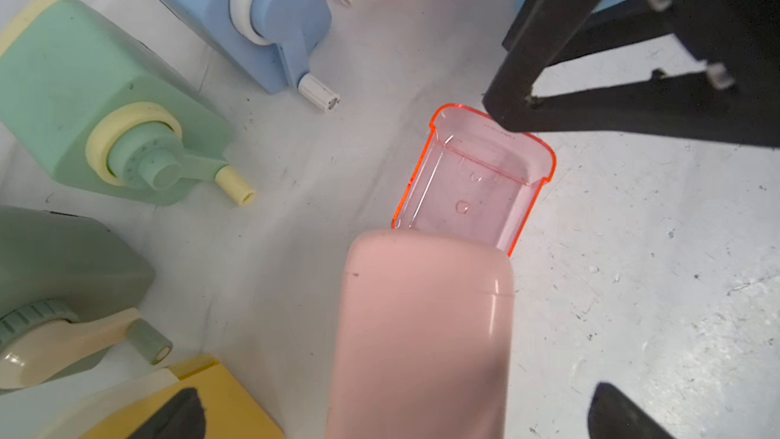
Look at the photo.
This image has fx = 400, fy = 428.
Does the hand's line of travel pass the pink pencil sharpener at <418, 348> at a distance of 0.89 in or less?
Yes.
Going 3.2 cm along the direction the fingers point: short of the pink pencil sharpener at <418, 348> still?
No.
